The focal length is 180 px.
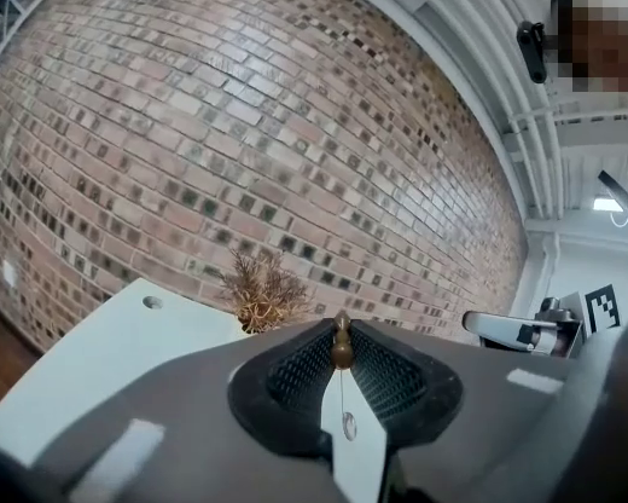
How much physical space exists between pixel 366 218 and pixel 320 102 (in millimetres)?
455

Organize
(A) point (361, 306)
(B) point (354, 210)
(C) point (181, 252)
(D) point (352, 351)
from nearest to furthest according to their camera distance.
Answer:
(D) point (352, 351) < (C) point (181, 252) < (B) point (354, 210) < (A) point (361, 306)

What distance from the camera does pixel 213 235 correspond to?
20.05 inches

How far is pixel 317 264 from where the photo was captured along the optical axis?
0.63 metres

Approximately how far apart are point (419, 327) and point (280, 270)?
0.87 m

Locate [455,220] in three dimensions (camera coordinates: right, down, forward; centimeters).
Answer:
(81.6, -16.8, 85.5)

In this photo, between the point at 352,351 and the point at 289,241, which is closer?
the point at 352,351

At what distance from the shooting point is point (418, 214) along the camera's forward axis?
74.5 cm

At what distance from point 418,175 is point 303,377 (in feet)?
2.90

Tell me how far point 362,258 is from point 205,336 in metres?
0.57

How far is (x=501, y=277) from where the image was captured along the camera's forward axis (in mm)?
1330

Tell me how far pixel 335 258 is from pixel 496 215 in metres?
1.53

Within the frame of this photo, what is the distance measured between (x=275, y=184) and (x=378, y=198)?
0.39 metres

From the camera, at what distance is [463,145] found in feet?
2.56

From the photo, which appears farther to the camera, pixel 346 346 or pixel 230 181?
pixel 230 181

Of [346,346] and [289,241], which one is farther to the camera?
[289,241]

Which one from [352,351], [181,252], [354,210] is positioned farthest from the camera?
[354,210]

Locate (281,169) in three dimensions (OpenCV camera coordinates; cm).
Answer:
(-10.3, -25.1, 53.1)

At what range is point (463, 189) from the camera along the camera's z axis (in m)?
0.84

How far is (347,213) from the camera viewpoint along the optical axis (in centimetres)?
63.0

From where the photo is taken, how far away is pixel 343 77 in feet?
1.67

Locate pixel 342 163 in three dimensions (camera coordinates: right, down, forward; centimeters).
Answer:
(9.5, -30.6, 58.5)

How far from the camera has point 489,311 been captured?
1355mm
